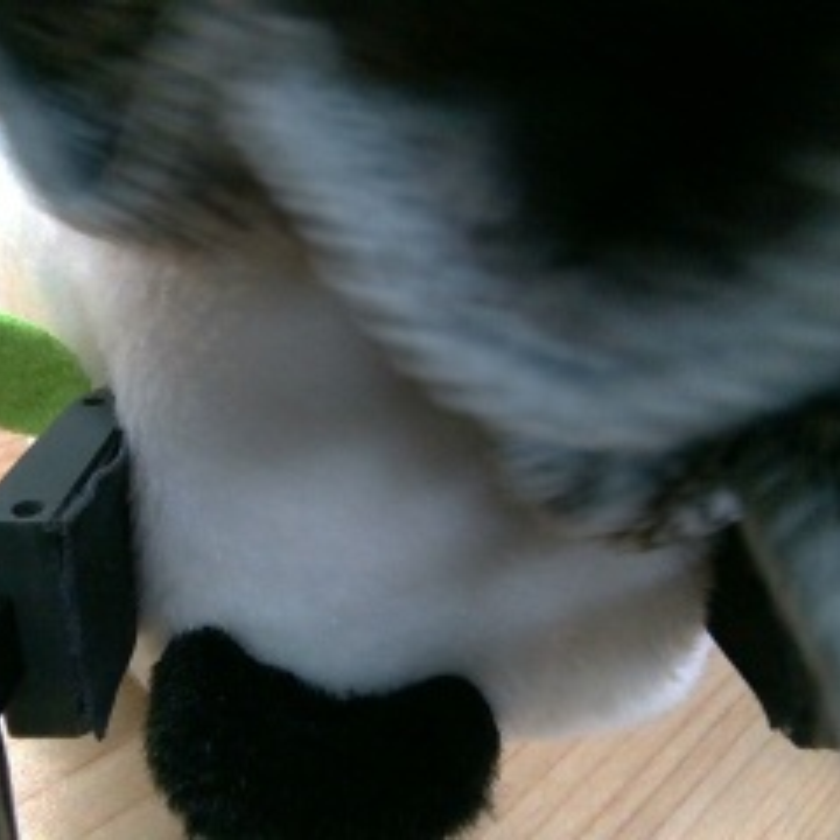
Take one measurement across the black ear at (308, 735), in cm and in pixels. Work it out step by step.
Actual size: about 3.3 cm
Endpoints: (148, 735), (498, 735)
Size in pixels = 498 - 148 = 350 px
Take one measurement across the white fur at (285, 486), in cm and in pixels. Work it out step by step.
Actual size: about 3.7 cm
Endpoints: (176, 633), (381, 358)
Size in pixels = sqrt((381 - 176)^2 + (633 - 358)^2) = 343 px
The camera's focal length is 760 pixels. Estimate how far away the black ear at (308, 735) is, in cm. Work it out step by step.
Depth = focal length * actual size / size in pixels = 760 * 3.3 / 350 = 7.2 cm
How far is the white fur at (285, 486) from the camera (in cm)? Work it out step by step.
Depth = focal length * actual size / size in pixels = 760 * 3.7 / 343 = 8.2 cm
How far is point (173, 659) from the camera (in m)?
0.077
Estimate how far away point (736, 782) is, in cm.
14.8
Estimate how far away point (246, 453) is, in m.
0.070
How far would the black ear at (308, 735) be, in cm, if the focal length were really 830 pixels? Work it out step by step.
Depth = focal length * actual size / size in pixels = 830 * 3.3 / 350 = 7.8 cm
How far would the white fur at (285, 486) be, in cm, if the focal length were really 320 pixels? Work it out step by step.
Depth = focal length * actual size / size in pixels = 320 * 3.7 / 343 = 3.5 cm
